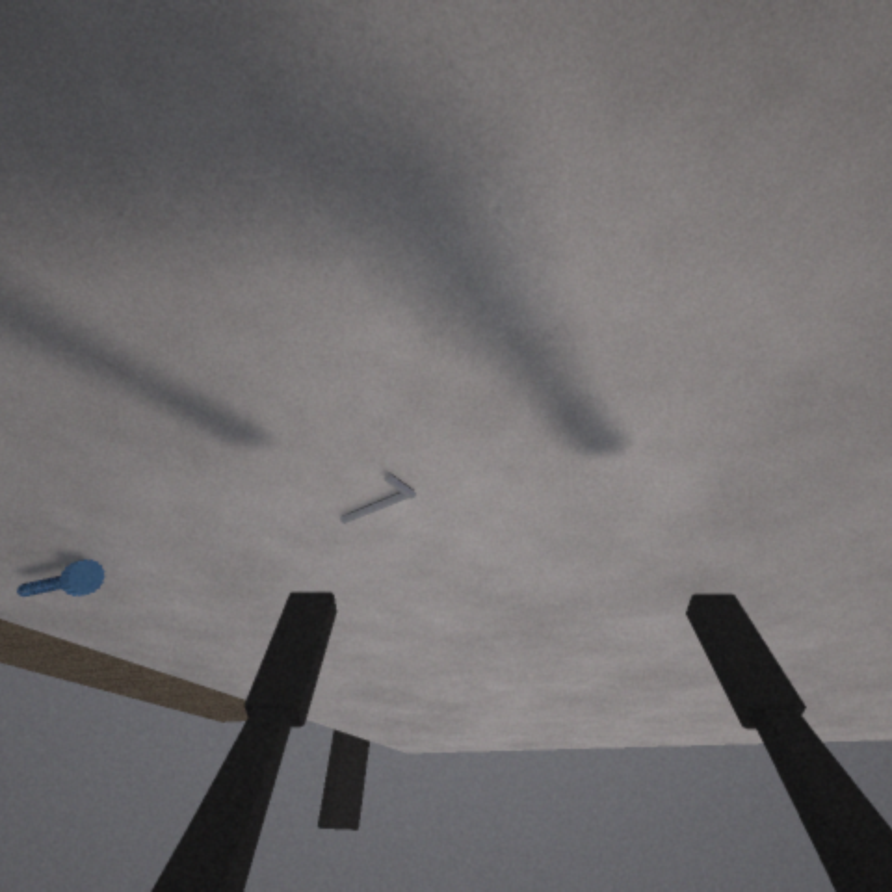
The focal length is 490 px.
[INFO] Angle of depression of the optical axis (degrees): 39 deg
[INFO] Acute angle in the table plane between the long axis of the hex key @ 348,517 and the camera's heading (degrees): 50 deg
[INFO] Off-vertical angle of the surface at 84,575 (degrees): 1 deg
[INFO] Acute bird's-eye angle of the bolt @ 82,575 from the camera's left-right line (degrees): 25 deg
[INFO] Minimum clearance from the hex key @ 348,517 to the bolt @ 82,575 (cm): 11.9 cm
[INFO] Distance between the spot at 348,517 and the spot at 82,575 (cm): 12.4 cm
